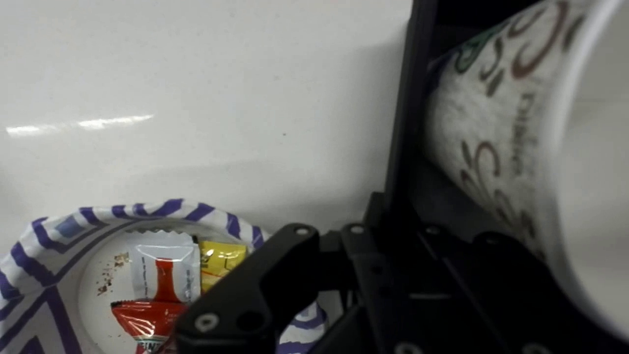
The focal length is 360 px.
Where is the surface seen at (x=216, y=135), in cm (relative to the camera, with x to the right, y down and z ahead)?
(-4.9, -2.1, 17.6)

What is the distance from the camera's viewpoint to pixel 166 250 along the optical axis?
0.597 ft

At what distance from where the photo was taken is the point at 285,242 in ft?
0.387

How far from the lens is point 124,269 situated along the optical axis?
0.189m

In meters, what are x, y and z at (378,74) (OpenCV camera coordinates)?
(0.029, -0.050, 0.174)

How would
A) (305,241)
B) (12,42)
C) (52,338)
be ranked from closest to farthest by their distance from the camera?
(305,241), (12,42), (52,338)

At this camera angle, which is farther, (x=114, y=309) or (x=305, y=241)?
(x=114, y=309)

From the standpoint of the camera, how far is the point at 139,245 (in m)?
0.182

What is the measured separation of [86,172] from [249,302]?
0.131m

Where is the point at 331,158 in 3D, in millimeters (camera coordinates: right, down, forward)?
(8, -10, 185)

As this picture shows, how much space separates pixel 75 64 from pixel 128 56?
0.075 feet

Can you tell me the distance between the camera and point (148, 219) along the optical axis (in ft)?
0.536

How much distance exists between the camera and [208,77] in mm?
167

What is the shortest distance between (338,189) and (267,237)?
0.172ft

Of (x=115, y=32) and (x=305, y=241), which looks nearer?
(x=305, y=241)

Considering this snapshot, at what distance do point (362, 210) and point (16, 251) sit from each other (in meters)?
0.153

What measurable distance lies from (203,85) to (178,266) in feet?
0.299

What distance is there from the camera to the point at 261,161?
0.596ft

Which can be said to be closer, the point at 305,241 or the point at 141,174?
the point at 305,241

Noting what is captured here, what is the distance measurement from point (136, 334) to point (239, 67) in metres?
0.142

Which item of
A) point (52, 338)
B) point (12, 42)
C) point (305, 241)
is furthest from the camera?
point (52, 338)

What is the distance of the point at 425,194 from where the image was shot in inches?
7.48

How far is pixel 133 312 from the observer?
17.9cm
